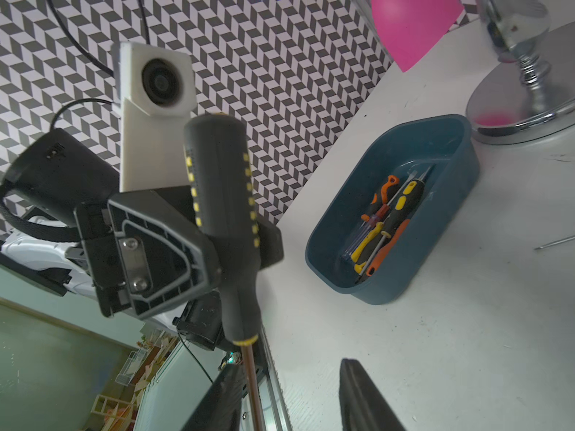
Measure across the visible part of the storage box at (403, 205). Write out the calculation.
Actual size ~ 15.3 cm
Endpoints: (351, 171), (443, 232)
Size in pixels = sqrt((443 - 351)**2 + (232 - 171)**2) = 110 px
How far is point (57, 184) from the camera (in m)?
0.180
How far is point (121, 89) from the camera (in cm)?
13.4
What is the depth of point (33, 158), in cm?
17.1
